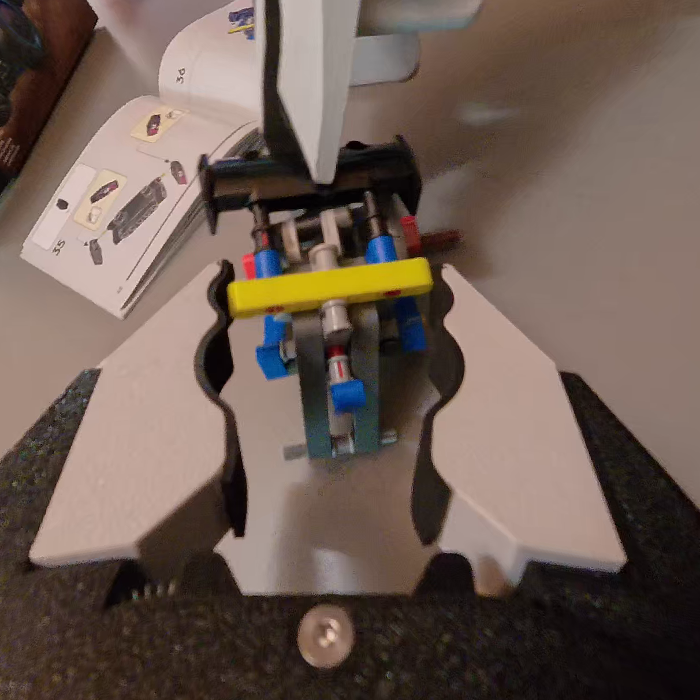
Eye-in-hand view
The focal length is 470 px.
Distance of the small brick assembly at (x=337, y=367) from the lens? Use inches. Round it. Answer in a sentence. That's 5in.
Distance of the open instruction booklet at (x=136, y=193) from the lens? Use inches. Round it. Answer in a sentence. That's 10in.
Distance of the grey table at (x=646, y=241) from the lens? Use inches. Round it. Answer in a sentence. That's 7in.
Distance of the yellow beam at (x=328, y=286) from the lens? Use inches. Round it. Answer in a sentence. That's 5in.
Distance of the point at (x=580, y=115) from the lens? Use inches. Round it. Answer in a sentence. That's 8in.
Distance of the point at (x=479, y=305) from the lens? Use inches. Round it. Answer in a sentence. That's 4in.
